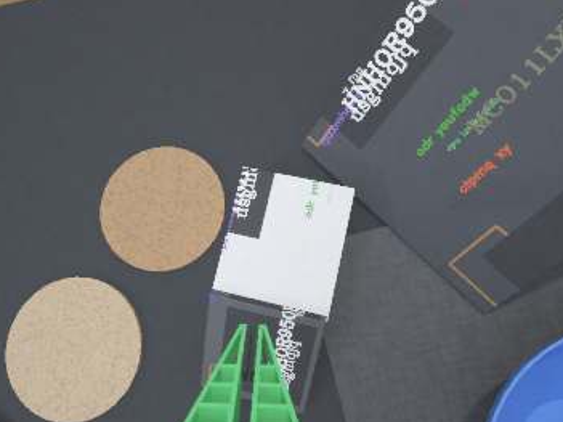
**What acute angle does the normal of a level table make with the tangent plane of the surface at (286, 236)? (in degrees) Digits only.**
90

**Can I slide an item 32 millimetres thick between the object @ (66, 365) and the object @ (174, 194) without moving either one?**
no

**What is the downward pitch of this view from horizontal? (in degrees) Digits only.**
76

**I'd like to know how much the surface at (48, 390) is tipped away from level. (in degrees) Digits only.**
0

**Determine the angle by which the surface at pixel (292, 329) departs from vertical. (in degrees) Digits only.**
56

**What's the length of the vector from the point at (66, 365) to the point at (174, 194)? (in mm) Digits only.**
140

